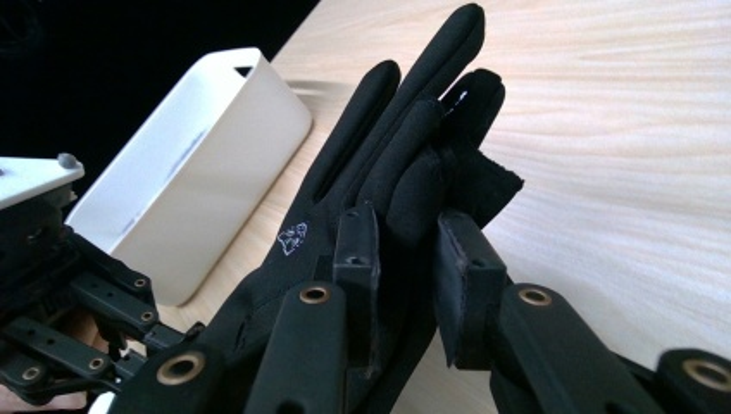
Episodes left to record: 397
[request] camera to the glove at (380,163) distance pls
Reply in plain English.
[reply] 4.0 inches.
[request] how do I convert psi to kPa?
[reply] Multiply the psi value by about 6.895 to get kPa.
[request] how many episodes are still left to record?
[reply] 397 episodes
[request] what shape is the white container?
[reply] It's a long rectangular open box with rounded corners.
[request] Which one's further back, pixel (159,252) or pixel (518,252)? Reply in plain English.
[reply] Pixel (159,252) is further.
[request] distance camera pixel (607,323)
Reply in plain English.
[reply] It's roughly 6.9 inches from the lens.
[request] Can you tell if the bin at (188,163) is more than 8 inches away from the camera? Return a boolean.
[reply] True
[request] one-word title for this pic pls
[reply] Gripping
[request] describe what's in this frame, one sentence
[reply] A black robot gripper is positioned around black fabric handwear on a light wood-grain table, with a white open container and part of another mechanical arm at the left.
